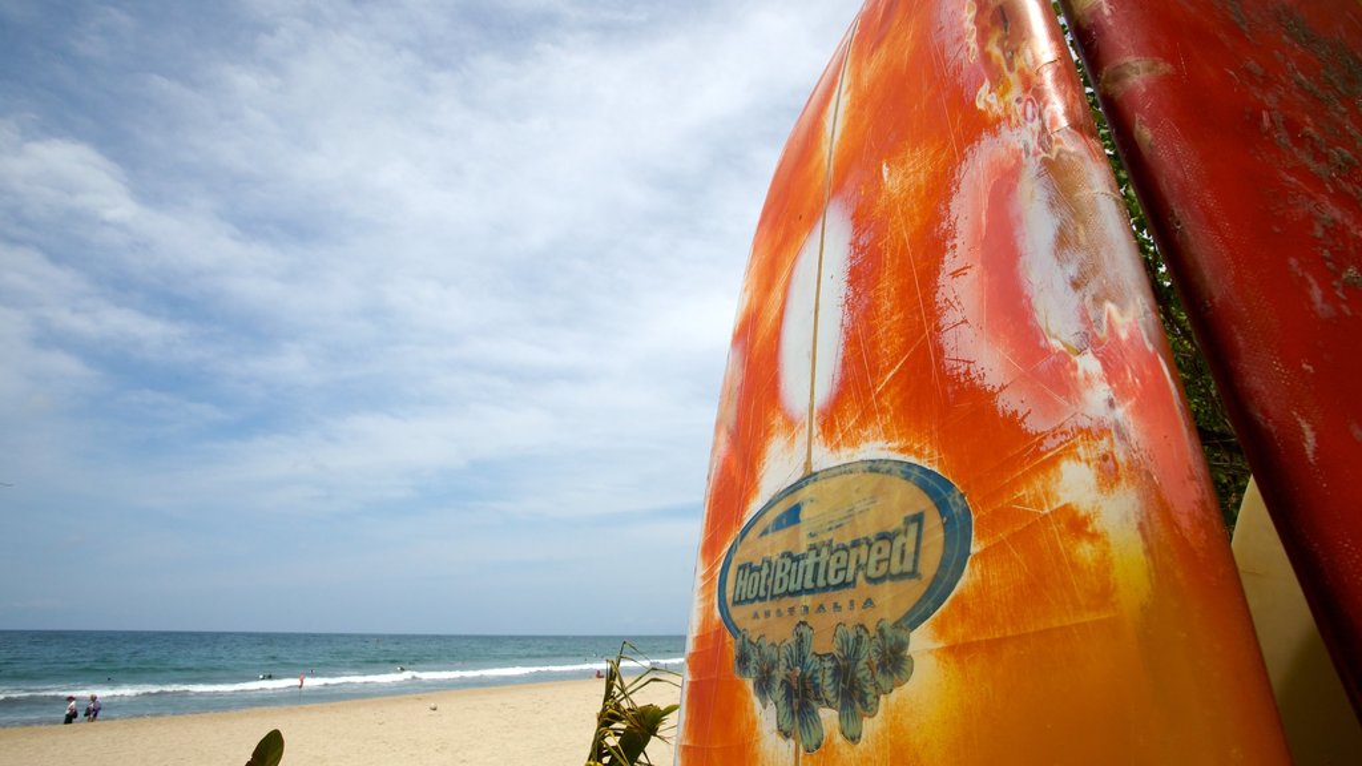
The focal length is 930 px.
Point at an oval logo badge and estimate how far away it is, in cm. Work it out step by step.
Location: (839, 588)
Edges: (766, 705), (918, 466)
Size in the image = sqrt((918 - 766)^2 + (705 - 466)^2) = 283 px
Physical size ≈ 20.9 cm
Distance from the camera = focal length * physical size / size in the image = 930 * 20.9 / 283 = 68.7 cm
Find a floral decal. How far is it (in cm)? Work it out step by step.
Location: (825, 677)
Edges: (738, 676), (911, 665)
Size in the image = sqrt((911 - 738)^2 + (676 - 665)^2) = 173 px
Physical size ≈ 12.5 cm
Distance from the camera = focal length * physical size / size in the image = 930 * 12.5 / 173 = 67.2 cm
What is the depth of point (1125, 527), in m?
0.524
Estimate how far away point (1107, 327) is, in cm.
57.4
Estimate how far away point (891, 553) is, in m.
0.646
